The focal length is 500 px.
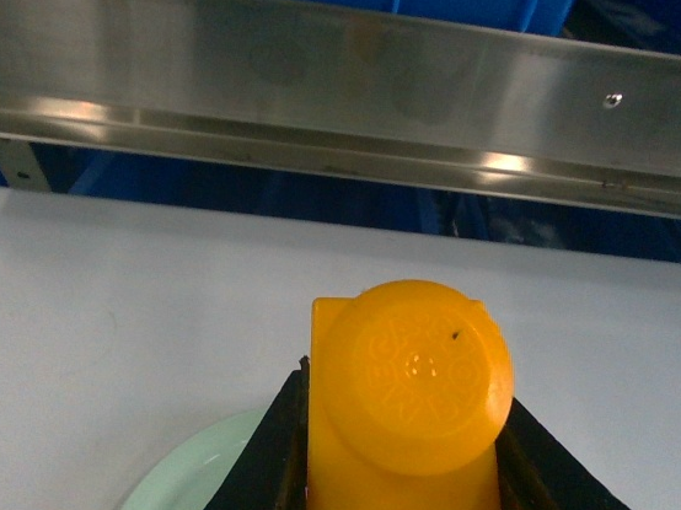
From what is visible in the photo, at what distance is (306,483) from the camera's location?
72mm

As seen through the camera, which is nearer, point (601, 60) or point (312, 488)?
point (312, 488)

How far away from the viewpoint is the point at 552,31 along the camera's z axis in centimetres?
25.8

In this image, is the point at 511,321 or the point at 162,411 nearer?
the point at 162,411

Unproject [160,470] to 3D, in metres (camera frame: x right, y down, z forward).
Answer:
(-0.094, 0.112, 0.252)

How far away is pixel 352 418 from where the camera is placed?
68 mm

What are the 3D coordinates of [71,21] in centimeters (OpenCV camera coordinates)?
(-13.7, -11.9, 25.8)

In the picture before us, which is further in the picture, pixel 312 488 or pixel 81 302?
pixel 81 302

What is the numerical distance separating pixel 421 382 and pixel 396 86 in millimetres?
233

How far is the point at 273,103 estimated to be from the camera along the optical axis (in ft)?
0.93

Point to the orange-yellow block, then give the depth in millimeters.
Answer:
[411, 489], 70 millimeters

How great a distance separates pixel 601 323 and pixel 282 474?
1.207 feet

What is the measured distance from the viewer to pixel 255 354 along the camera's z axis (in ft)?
1.04

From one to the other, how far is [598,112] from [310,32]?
165 mm

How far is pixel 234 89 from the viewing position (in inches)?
10.99

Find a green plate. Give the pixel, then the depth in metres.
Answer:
(183, 502), 0.249 metres

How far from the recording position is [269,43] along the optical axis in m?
0.26

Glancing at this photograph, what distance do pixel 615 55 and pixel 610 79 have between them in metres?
0.01

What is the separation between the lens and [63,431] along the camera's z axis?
0.27m
